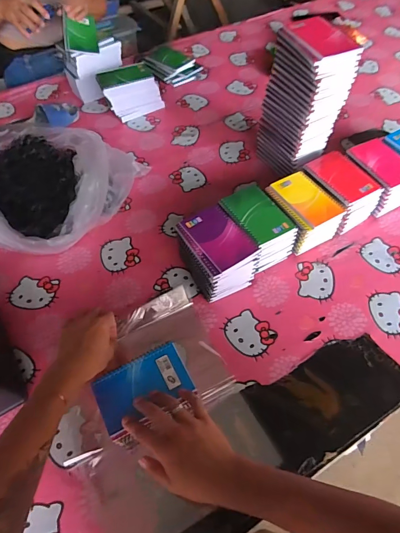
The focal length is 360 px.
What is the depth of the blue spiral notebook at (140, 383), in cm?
52.0
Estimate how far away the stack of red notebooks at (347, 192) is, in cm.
75.0
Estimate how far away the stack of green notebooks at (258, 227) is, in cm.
69.5
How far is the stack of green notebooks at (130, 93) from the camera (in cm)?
95.2
